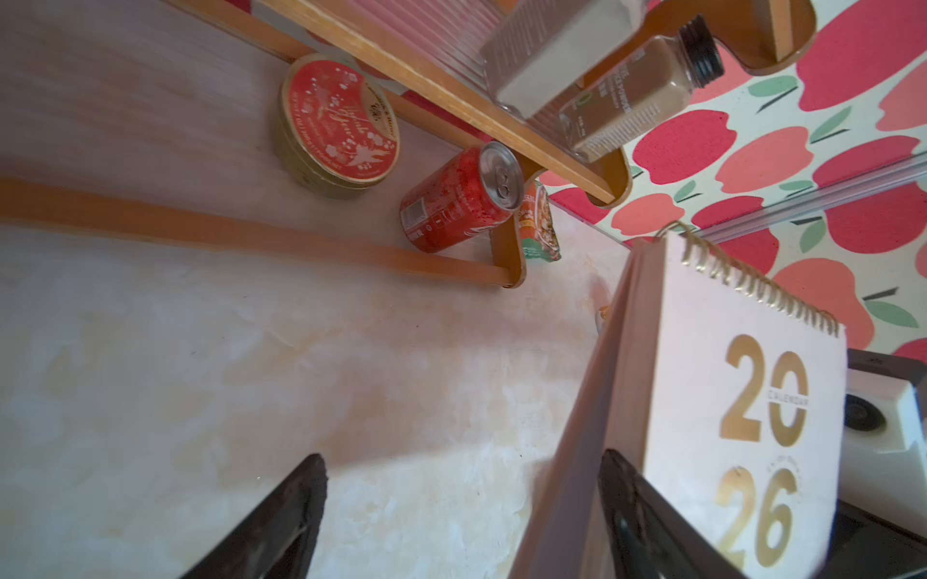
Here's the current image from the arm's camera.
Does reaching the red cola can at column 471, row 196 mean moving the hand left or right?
right
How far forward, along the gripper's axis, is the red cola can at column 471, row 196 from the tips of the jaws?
roughly 189 mm
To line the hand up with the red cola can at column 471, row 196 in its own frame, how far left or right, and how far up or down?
right 11 mm, then up 31 mm
